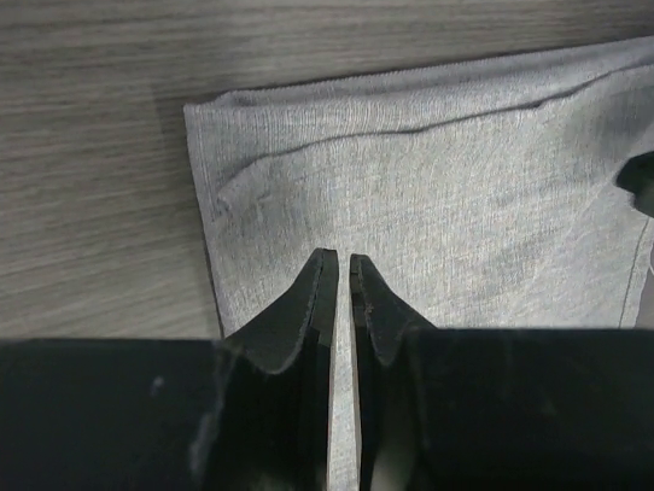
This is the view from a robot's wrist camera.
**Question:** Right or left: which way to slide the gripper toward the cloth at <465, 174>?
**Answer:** right

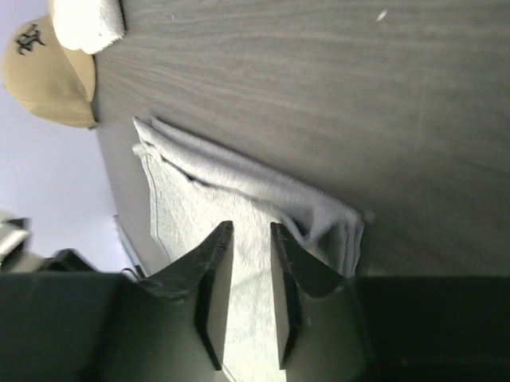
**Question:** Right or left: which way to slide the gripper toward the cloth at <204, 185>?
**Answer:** left

